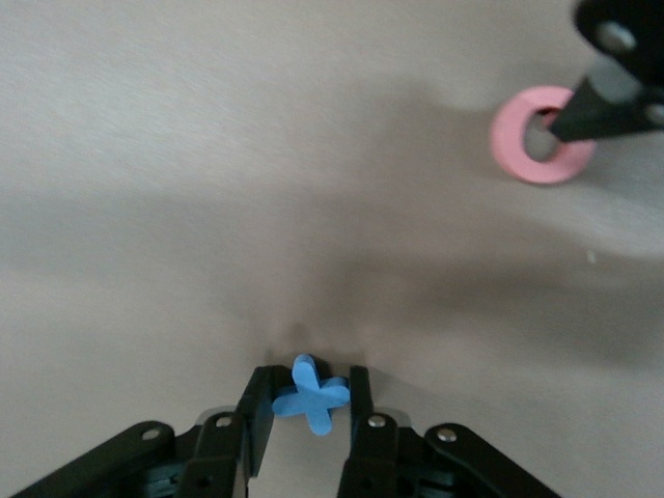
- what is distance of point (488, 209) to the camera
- It's roughly 14.6 centimetres from the lens.
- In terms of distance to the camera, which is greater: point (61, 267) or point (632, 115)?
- The farther one is point (61, 267).
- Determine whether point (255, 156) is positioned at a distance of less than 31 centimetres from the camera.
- yep
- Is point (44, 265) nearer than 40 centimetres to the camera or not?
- yep
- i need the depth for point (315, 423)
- Approximately 15.4 centimetres.
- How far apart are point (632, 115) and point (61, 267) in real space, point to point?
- About 19.2 centimetres apart.
